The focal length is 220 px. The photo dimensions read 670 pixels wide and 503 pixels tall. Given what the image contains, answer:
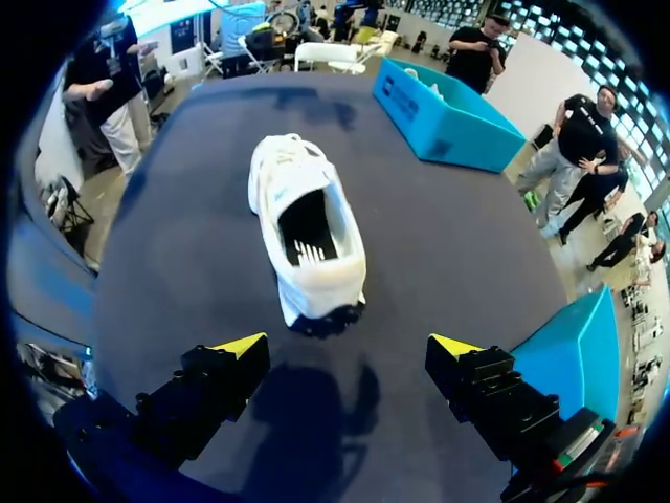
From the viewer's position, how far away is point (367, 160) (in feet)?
1.257

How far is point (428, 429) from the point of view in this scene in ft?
0.652

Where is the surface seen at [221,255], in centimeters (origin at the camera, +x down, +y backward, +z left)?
(-0.3, -25.4, 16.7)

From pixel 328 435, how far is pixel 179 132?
0.661m

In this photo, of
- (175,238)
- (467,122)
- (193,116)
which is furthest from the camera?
(193,116)

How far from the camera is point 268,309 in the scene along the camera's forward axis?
9.32 inches

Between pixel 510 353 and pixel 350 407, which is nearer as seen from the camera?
pixel 350 407

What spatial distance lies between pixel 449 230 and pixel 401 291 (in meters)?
0.152

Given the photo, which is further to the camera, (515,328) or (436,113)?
(436,113)

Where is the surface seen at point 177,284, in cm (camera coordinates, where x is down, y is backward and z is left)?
(3.5, -22.2, 22.4)

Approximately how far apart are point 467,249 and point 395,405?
264 millimetres

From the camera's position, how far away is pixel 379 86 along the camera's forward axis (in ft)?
1.660

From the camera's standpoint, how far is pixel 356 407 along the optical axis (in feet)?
0.670

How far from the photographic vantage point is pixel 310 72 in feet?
1.985

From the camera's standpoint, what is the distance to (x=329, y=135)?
40.3 centimetres

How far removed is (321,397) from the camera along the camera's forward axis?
203 millimetres

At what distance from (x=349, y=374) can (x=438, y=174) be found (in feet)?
1.321

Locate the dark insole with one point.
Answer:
(307, 225)
